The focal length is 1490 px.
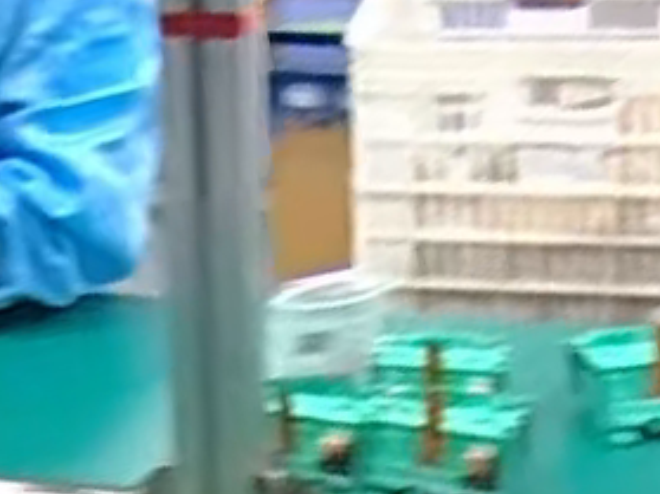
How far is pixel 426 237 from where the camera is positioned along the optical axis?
1.685m

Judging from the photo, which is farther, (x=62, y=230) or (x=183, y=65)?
(x=62, y=230)

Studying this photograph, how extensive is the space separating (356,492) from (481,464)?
6.5 cm

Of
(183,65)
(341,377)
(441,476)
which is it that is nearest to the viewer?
(183,65)

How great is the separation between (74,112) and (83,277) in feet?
0.367

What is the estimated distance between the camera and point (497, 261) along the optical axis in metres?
1.663

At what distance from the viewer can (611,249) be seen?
1629 millimetres

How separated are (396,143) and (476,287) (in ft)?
0.605

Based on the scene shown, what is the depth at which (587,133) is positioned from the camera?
5.362ft

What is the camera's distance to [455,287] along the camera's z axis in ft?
5.510

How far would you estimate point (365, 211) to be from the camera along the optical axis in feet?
5.598

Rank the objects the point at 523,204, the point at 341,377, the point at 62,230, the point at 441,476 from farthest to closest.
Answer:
1. the point at 523,204
2. the point at 62,230
3. the point at 341,377
4. the point at 441,476

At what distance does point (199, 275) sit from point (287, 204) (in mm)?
1809

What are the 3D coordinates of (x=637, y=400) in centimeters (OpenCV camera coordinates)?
(16.9, 8.5, 84.6)

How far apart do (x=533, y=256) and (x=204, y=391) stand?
3.219 feet

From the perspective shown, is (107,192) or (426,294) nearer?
(107,192)

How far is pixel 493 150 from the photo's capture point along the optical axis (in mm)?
1654

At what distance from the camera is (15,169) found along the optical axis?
97.1 centimetres

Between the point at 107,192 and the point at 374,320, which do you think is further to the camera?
the point at 107,192

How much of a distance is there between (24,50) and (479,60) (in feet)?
2.597

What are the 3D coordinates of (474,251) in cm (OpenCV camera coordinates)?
(15.8, 0.5, 167.2)

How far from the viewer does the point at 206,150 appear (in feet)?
2.213

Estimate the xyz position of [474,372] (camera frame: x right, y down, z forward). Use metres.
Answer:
(0.079, 0.070, 0.838)
